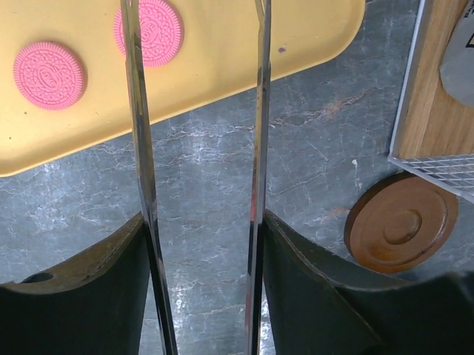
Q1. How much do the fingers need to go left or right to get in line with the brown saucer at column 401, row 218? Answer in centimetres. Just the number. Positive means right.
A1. 18.7

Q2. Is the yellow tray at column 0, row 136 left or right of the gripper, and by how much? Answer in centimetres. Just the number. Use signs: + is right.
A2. -14.9

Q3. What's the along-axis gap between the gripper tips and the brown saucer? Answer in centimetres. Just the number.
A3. 8.1

